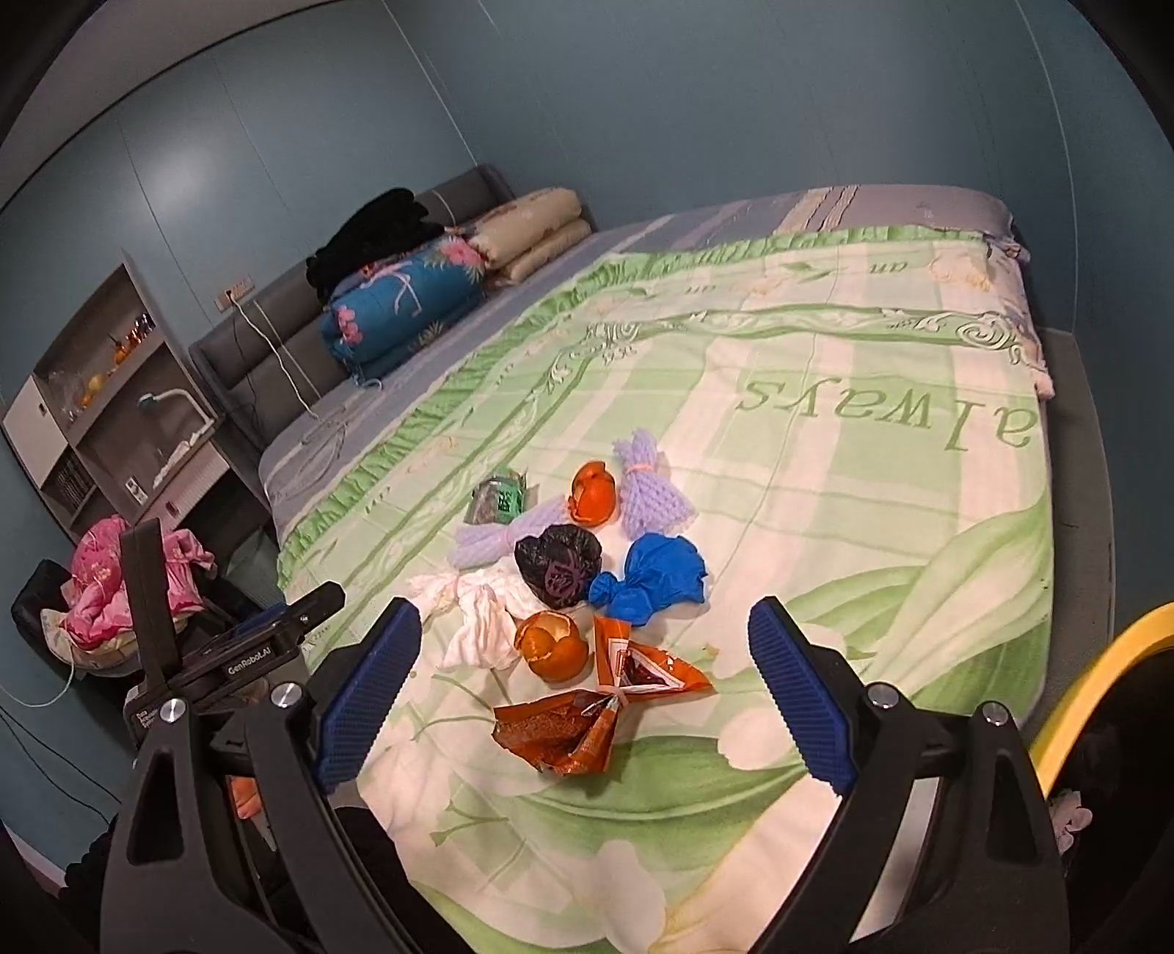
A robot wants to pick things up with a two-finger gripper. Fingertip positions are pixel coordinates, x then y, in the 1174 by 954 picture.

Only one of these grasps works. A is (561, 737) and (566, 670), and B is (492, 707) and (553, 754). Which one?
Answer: B

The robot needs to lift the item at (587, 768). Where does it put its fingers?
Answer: [[586, 683], [708, 669]]

